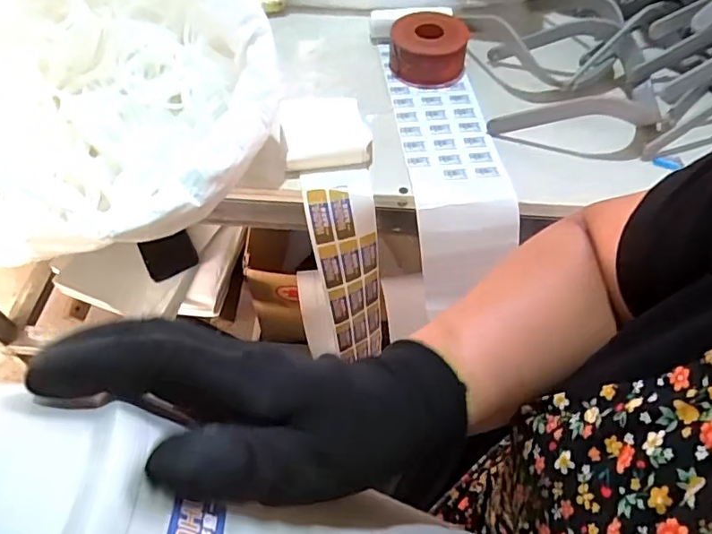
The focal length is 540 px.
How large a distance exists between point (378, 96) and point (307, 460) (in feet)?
1.889

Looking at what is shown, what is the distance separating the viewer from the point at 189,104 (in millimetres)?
569

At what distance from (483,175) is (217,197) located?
0.943ft

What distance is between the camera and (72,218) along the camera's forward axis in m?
0.449

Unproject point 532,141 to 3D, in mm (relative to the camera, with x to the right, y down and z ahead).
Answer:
(207, -147, 630)

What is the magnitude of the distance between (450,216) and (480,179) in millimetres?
57

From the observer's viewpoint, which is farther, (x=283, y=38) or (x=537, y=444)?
(x=283, y=38)

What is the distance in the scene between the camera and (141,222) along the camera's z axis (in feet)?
1.532

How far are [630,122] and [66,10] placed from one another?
2.078ft

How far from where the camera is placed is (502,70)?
0.720m

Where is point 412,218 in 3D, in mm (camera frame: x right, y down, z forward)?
(64, -56, 614)

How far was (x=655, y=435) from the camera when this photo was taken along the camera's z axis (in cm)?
20.9

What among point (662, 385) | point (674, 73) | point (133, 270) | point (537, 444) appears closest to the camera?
point (662, 385)

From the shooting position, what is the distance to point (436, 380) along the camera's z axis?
0.256m

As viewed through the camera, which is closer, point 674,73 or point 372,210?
point 372,210

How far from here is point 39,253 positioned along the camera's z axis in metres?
0.535

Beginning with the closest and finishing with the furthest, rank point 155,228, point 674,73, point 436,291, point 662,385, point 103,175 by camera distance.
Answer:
1. point 662,385
2. point 155,228
3. point 103,175
4. point 436,291
5. point 674,73

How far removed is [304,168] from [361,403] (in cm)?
41.2

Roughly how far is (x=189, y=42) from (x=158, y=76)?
0.165 ft

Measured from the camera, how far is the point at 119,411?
19.3cm

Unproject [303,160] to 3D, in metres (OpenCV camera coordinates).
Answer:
(-0.058, -0.116, 0.590)

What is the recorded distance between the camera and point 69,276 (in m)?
0.846

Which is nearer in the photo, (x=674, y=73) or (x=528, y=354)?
(x=528, y=354)
